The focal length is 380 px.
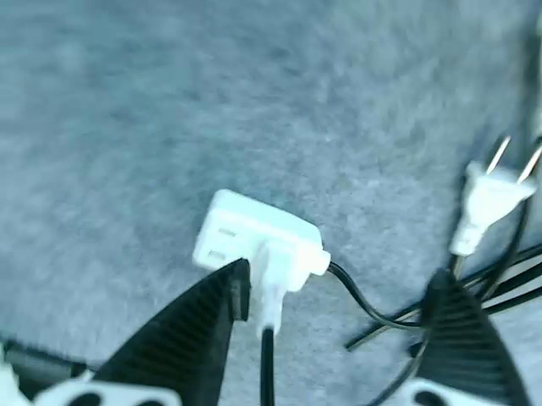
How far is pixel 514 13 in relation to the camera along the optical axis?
0.128 metres

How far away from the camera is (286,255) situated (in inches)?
5.66

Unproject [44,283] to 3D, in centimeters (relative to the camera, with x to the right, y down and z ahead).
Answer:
(-11.3, 3.9, 18.5)

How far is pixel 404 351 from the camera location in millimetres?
203

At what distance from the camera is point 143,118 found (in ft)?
0.479

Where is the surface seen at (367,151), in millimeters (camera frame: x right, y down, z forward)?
(35, -20, 151)

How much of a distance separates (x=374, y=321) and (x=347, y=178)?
0.267ft

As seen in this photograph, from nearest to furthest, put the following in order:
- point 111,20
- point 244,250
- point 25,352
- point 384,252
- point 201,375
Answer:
1. point 201,375
2. point 111,20
3. point 244,250
4. point 384,252
5. point 25,352

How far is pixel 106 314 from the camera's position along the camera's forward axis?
0.193m

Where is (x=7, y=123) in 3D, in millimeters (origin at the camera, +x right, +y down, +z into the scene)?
(-105, -31, 147)

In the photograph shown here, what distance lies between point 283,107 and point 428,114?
0.179ft

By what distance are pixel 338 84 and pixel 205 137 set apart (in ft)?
0.178

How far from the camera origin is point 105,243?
0.173 meters

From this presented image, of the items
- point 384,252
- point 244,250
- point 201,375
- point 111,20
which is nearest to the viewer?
point 201,375

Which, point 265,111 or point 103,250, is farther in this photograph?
point 103,250

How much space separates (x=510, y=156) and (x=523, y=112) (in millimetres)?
18

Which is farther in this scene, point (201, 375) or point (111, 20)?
point (111, 20)

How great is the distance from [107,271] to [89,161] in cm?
5.6

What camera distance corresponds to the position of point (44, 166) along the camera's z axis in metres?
0.156

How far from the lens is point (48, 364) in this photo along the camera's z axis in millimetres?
201

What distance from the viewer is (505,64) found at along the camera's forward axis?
0.136 metres

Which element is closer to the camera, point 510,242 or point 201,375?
point 201,375

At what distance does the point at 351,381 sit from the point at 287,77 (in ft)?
0.553
